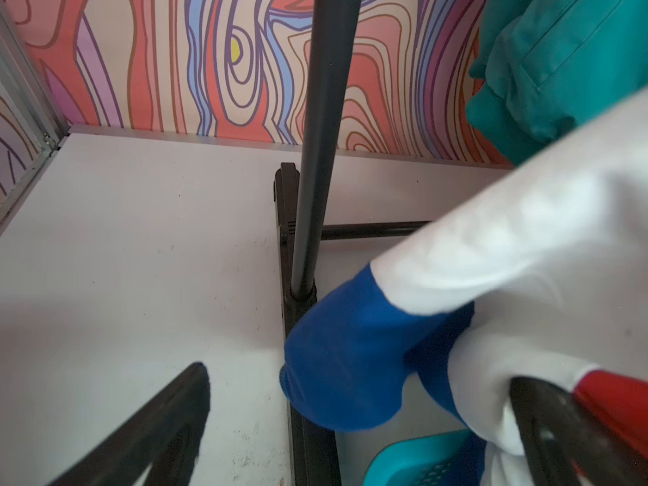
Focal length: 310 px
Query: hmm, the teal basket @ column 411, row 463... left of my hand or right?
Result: Right.
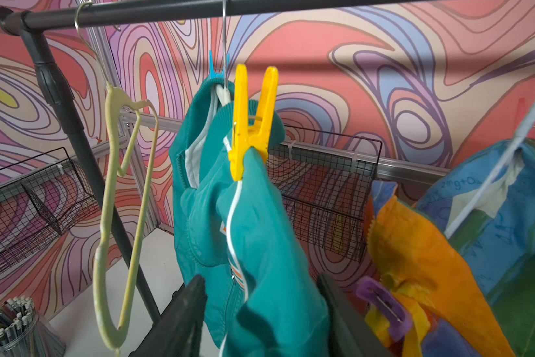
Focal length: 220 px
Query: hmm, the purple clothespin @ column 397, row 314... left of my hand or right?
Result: Right.
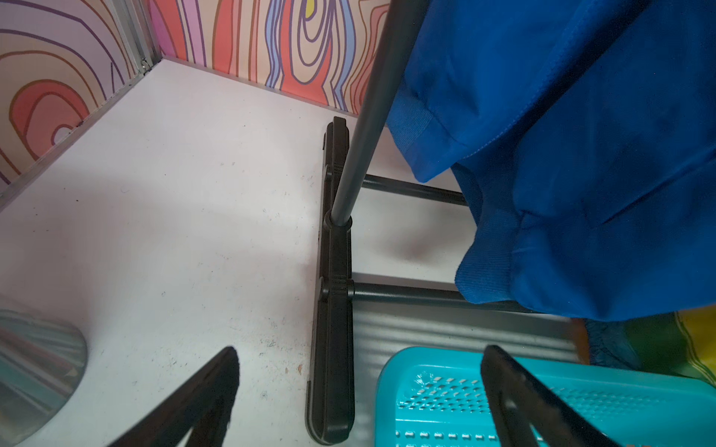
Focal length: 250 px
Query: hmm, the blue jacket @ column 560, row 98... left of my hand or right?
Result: Right.
